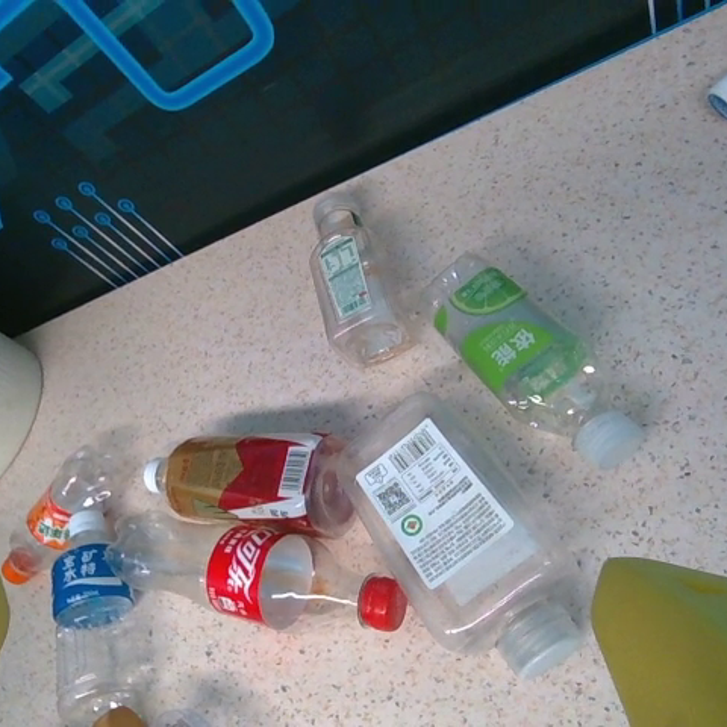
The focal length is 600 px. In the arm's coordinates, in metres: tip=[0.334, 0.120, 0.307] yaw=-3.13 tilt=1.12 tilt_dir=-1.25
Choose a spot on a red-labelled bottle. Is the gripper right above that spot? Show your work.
Red-labelled bottle: at (274, 480)
Going straight down, the gripper lands at: (605, 698)
Gap right in the image: about -0.157 m
Gap up in the image: about 0.131 m
Image right, in the arm's axes = (cos(yaw), sin(yaw)) = (cos(-3.13), sin(-3.13)) = (-1.000, -0.012)
Image up, in the arm's axes = (-sin(yaw), cos(yaw)) = (0.012, -1.000)
Move = gap right * image right + gap up * image up = -0.157 * (-1.000, -0.012) + 0.131 * (0.012, -1.000) = (0.159, -0.129) m
Goal = tip + move = (0.334, 0.120) + (0.159, -0.129) = (0.493, -0.009) m
Length of the move = sqrt(0.159^2 + (-0.129)^2) = 0.205 m
Lined up (within 0.02 m)? 0.205 >= 0.02, so no
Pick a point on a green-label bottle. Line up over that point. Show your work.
Green-label bottle: at (539, 370)
Going straight down, the gripper lands at: (605, 698)
Gap right in the image: about 0.017 m, after correcting for the viewing angle (in raw pixels, the point is left of the landing spot)
Gap up in the image: about 0.163 m
Image right, in the arm's axes = (cos(yaw), sin(yaw)) = (cos(-3.13), sin(-3.13)) = (-1.000, -0.012)
Image up, in the arm's axes = (-sin(yaw), cos(yaw)) = (0.012, -1.000)
Move = gap right * image right + gap up * image up = 0.017 * (-1.000, -0.012) + 0.163 * (0.012, -1.000) = (-0.015, -0.163) m
Goal = tip + move = (0.334, 0.120) + (-0.015, -0.163) = (0.319, -0.043) m
Length of the move = sqrt((-0.015)^2 + (-0.163)^2) = 0.164 m
Lined up before moving (within 0.02 m)? 0.164 >= 0.02, so no
